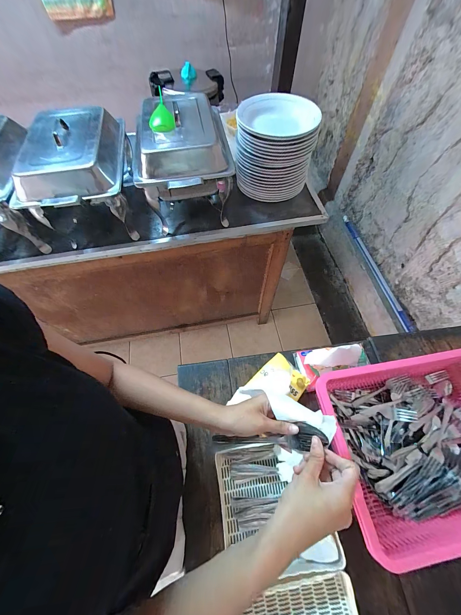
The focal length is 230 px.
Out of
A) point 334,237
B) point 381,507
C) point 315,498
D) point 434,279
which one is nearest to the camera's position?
point 315,498

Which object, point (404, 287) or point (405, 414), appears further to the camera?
point (404, 287)

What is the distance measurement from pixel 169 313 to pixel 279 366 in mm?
715

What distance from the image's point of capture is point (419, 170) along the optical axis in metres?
1.039

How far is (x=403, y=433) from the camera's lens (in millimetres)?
507

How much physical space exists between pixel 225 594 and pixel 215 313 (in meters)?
1.033

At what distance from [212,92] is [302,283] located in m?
1.307

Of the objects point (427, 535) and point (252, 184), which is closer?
point (427, 535)

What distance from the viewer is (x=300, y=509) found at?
0.241 metres

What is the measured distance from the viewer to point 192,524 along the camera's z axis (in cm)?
47.4

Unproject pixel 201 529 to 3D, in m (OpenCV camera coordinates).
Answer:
(-0.058, 0.448, 0.468)

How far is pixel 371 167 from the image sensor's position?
4.311ft

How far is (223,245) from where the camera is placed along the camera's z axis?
0.797 meters

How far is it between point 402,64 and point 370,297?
106.2cm

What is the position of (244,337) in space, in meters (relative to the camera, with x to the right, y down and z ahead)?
(0.086, 0.183, 1.418)

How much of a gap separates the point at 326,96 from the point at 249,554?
2310 millimetres

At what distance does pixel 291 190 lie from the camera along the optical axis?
75.8 cm

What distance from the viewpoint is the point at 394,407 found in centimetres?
52.3

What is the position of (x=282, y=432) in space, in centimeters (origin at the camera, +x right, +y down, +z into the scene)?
(7.1, 17.2, 31.8)

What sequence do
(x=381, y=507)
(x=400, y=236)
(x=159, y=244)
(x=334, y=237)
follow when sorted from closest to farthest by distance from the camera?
(x=381, y=507), (x=159, y=244), (x=400, y=236), (x=334, y=237)

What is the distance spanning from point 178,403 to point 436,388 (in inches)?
24.32

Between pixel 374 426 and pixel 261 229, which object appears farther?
pixel 261 229

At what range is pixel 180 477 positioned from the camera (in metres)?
0.424
